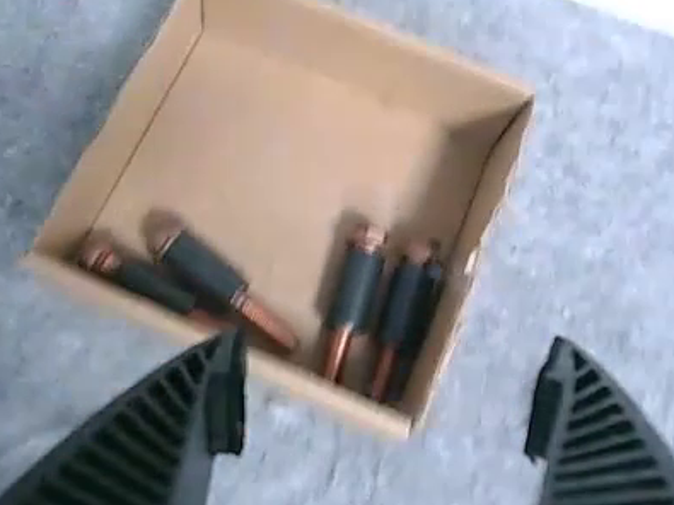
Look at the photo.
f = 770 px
**Estimate how far from the lens the box @ (273, 133) is.**
34.8cm.

**How far is pixel (321, 75) from where the picture was taken?**
35.8cm.

**Which is farther away in this picture, pixel (383, 328) or pixel (567, 9)?**
Pixel (567, 9).

**In this picture, how far from the camera is pixel (296, 106)?**
35.3cm.

**Compute the depth of pixel (41, 437) in camera coordinates.**
30.0cm.

